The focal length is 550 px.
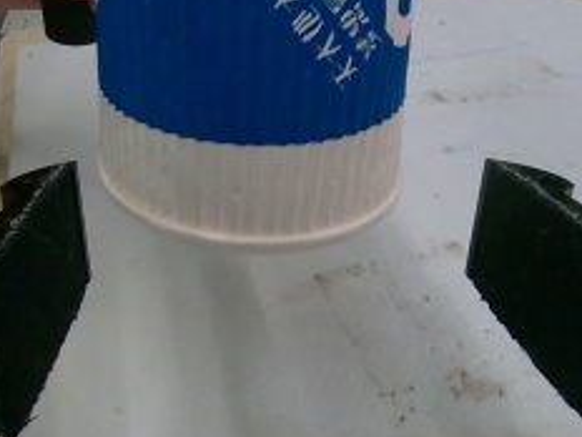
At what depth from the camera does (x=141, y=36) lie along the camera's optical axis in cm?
10.0

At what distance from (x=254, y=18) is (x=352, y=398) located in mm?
152

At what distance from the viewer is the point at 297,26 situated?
9.7 cm

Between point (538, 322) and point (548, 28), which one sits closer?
point (538, 322)

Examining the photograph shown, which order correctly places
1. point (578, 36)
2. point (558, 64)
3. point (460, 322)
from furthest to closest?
point (578, 36) → point (558, 64) → point (460, 322)

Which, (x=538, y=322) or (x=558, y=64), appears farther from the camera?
(x=558, y=64)

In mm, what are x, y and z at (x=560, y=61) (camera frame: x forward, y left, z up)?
(432, -201, 118)

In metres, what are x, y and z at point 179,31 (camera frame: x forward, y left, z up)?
(0.097, 0.020, 0.034)

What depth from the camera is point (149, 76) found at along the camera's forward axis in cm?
10.3

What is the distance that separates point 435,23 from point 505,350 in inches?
13.26

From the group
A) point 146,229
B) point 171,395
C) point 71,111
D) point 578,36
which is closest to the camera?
point 171,395

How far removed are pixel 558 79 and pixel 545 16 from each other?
0.413 feet

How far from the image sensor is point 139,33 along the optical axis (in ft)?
0.328

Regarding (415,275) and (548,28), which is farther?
(548,28)

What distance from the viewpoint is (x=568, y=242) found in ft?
0.285

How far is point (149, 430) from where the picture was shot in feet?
0.623

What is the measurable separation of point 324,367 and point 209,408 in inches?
1.87

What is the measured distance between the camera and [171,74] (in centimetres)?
10.1

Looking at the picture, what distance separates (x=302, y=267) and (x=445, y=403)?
84 mm

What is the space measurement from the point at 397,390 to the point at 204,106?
0.485 ft

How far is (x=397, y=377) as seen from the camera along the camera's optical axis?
0.698 feet

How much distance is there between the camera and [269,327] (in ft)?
0.747

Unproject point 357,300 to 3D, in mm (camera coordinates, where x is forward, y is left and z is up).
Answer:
(241, -28, -35)
